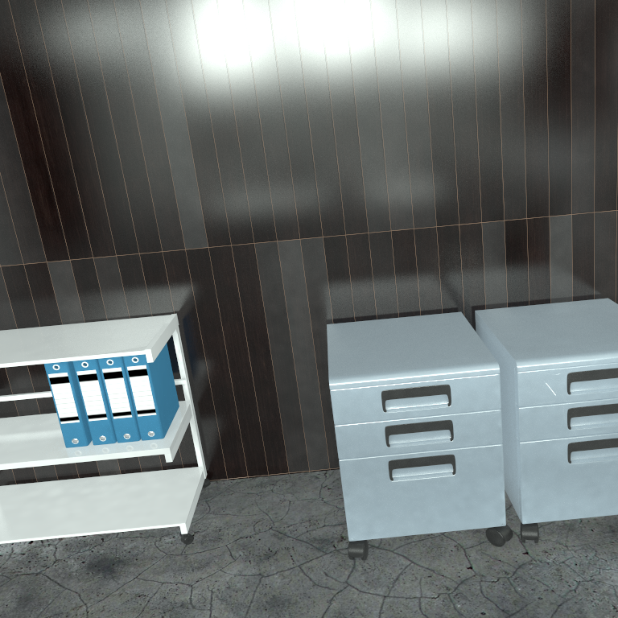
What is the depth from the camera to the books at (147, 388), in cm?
230.5
